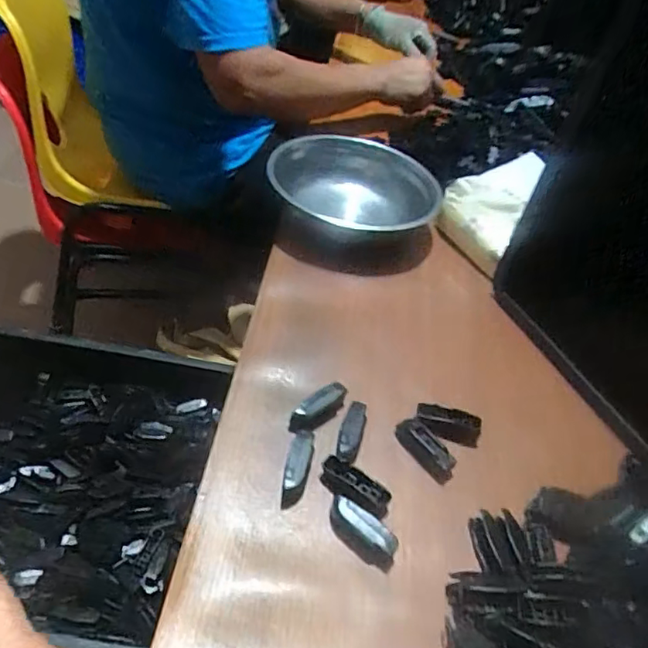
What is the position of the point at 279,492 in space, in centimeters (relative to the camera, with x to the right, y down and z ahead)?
(-3.3, 12.6, 41.7)

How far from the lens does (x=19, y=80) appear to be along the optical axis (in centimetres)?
82.5

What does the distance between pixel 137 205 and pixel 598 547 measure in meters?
0.92

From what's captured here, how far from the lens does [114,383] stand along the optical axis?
91.4cm

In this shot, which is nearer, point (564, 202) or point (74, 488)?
point (564, 202)

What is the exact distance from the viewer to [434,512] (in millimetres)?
434

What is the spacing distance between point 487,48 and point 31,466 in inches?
49.49

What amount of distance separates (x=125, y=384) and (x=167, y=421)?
0.316 feet

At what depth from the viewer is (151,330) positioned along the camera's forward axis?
1192mm

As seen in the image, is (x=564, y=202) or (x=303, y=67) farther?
(x=303, y=67)

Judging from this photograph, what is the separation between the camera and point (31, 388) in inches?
35.98

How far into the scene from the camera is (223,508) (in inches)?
15.87

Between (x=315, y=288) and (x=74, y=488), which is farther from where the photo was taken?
(x=74, y=488)

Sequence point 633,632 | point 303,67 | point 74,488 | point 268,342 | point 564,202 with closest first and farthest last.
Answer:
point 633,632
point 268,342
point 564,202
point 74,488
point 303,67

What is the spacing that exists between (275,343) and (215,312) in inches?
25.74

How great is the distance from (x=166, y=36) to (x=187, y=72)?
0.178ft

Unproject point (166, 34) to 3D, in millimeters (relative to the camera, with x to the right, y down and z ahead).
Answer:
(-220, -404, 781)

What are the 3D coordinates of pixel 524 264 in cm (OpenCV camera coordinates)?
(22.8, -6.7, 63.6)

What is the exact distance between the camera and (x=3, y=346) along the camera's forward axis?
89.3 centimetres

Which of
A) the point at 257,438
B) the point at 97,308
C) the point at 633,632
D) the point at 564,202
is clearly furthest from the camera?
the point at 97,308

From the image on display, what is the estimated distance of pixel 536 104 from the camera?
1141mm

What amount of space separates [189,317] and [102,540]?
20.77 inches

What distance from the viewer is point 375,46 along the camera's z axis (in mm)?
1193
